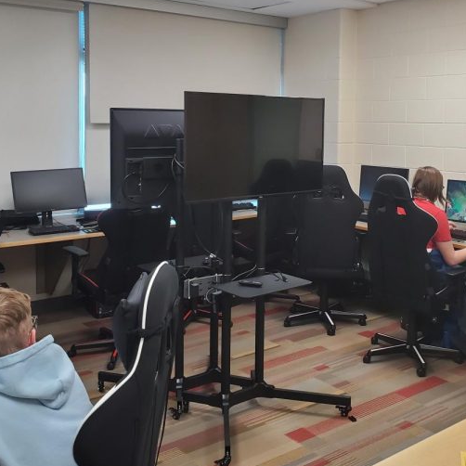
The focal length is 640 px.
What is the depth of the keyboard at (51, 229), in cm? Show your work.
Edges: (28, 231), (78, 227)
Actual span ≈ 35.6 cm
Apparent span = √((78 - 28)² + (231 - 227)²) = 50 px
Depth = focal length · actual span / apparent span = 640 · 35.6 / 50 = 455.7 cm
